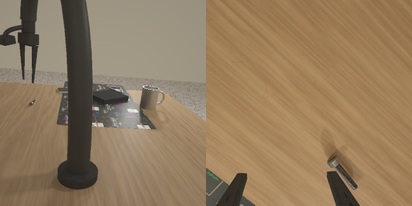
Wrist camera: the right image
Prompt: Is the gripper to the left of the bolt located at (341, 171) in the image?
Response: yes

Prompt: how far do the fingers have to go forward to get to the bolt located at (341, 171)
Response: Estimated 10.6 centimeters.

